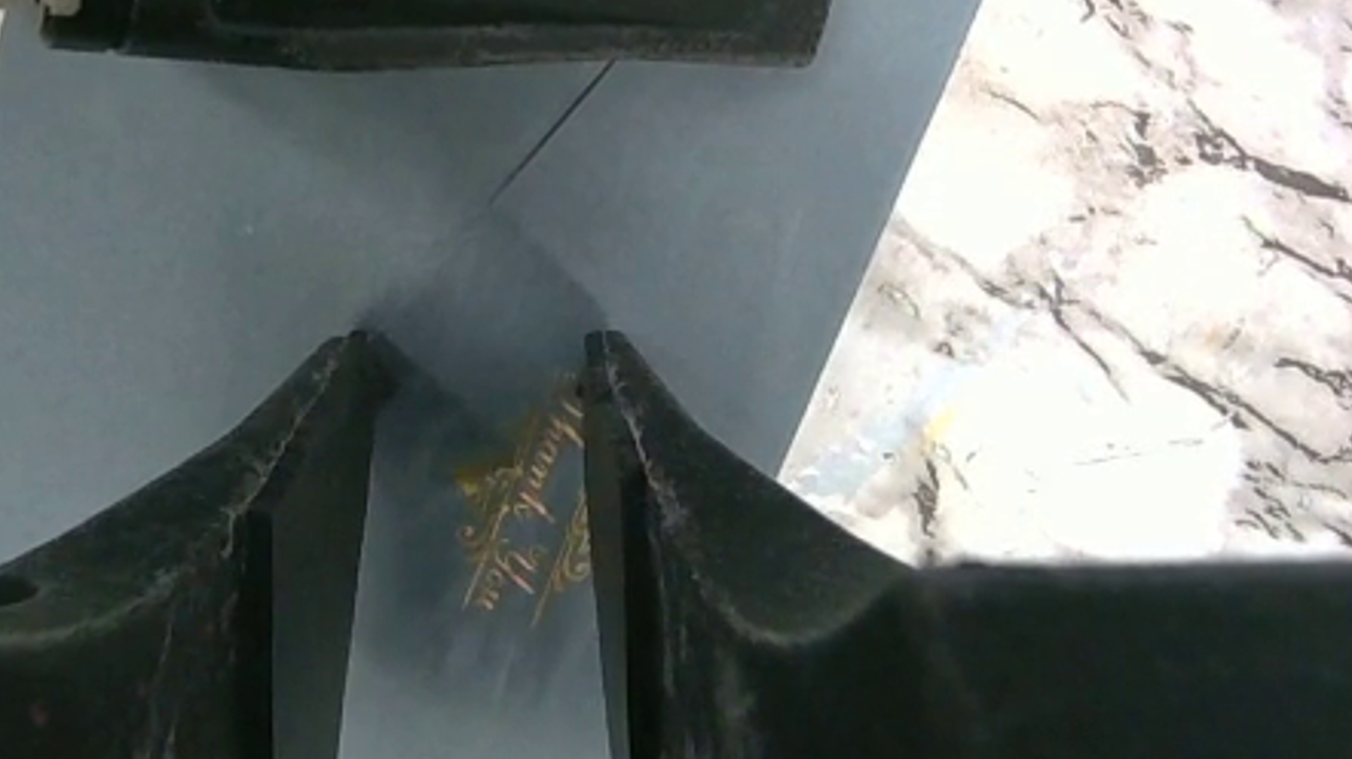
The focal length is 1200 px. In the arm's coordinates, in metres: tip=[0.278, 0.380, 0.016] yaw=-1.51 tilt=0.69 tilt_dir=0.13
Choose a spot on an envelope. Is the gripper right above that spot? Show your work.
Envelope: at (169, 224)
Spot straight below the gripper: (478, 354)
Offset right in the picture ≈ -0.039 m
Offset up in the picture ≈ 0.017 m
Picture right, in the arm's axes = (cos(yaw), sin(yaw)) = (cos(-1.51), sin(-1.51)) = (0.061, -0.998)
Picture up, in the arm's axes = (-sin(yaw), cos(yaw)) = (0.998, 0.061)
Move = offset right × picture right + offset up × picture up = -0.039 × (0.061, -0.998) + 0.017 × (0.998, 0.061) = (0.015, 0.040) m
Target = tip + move = (0.278, 0.380) + (0.015, 0.040) = (0.293, 0.420) m
Length of the move = √(0.015² + 0.040²) = 0.043 m
Lined up (within 0.02 m)? 0.043 ≥ 0.02, so no
